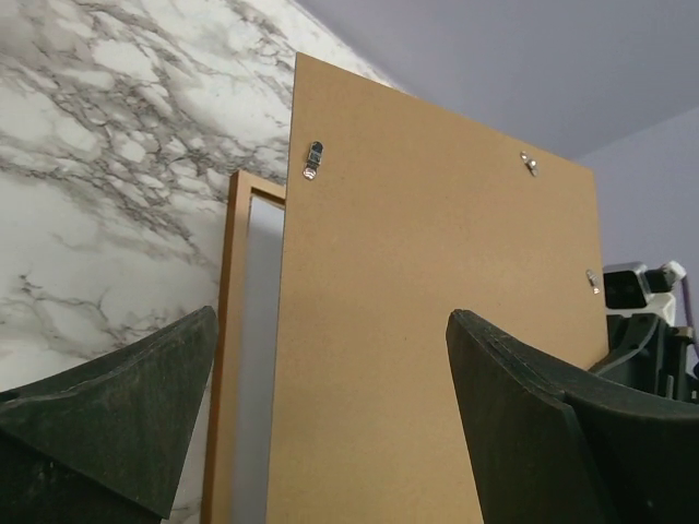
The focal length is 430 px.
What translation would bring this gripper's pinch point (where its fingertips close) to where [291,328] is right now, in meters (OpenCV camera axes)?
(-0.026, 0.013, 0.074)

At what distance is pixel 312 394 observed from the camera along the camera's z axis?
0.729 feet

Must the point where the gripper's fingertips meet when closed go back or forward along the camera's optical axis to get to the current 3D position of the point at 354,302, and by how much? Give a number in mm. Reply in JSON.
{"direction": "forward", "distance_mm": 96}

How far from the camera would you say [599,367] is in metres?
0.34

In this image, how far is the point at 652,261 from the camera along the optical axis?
795 mm

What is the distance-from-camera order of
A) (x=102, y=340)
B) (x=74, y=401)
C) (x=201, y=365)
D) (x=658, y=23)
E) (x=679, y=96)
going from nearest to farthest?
1. (x=74, y=401)
2. (x=201, y=365)
3. (x=102, y=340)
4. (x=658, y=23)
5. (x=679, y=96)

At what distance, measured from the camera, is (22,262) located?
309 millimetres

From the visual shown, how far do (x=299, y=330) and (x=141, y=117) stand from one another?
1.005 feet

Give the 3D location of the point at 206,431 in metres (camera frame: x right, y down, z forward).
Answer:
(-0.125, 0.141, 0.364)

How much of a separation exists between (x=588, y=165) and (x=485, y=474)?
39.31 inches

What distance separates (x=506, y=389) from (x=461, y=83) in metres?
0.78

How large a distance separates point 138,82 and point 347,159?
0.28m

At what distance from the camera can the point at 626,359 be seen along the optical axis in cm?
35.1

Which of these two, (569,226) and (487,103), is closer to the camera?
(569,226)

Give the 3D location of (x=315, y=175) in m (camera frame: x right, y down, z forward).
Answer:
(-0.021, -0.053, 0.247)

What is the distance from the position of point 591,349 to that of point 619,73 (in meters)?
0.62

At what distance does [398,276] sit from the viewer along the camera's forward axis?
264 millimetres

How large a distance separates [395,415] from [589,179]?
29.6cm

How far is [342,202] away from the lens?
9.96 inches

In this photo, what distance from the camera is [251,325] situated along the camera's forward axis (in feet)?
1.39

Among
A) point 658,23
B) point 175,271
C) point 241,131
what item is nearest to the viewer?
point 175,271

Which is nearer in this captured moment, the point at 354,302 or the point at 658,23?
the point at 354,302

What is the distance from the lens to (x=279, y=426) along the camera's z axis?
0.21 metres

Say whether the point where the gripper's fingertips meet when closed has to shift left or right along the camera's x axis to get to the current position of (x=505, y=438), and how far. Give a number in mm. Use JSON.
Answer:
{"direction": "right", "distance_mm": 41}

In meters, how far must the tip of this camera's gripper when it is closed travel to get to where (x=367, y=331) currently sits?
0.10

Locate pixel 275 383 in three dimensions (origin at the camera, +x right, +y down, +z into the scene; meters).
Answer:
(-0.038, 0.058, 0.214)

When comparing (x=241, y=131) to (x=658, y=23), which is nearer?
(x=241, y=131)
